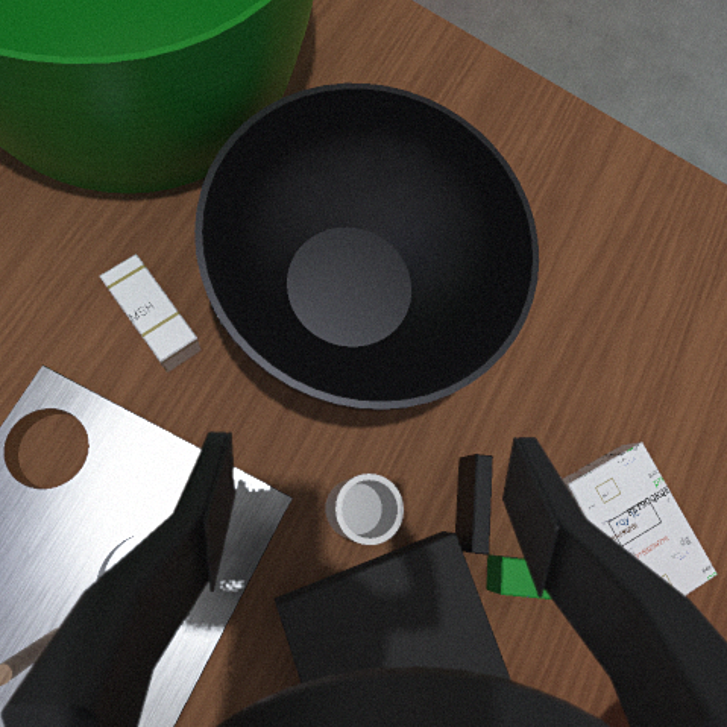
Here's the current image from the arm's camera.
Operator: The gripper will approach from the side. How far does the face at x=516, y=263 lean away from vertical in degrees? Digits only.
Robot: 11
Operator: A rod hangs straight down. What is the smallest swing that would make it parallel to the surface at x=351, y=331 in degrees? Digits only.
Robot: 90
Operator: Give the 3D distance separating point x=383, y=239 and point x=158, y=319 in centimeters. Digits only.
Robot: 14
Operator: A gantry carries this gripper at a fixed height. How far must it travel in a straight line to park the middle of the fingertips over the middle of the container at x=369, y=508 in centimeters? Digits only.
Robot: 3
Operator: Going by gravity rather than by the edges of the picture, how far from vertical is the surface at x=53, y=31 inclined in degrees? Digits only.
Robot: 90
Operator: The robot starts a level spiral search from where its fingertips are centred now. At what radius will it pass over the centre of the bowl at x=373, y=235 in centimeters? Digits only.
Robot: 12
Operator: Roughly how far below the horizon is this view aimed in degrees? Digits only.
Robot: 73
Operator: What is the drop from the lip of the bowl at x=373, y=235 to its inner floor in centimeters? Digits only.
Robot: 7
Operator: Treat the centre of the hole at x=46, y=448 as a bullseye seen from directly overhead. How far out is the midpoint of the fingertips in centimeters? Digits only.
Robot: 13
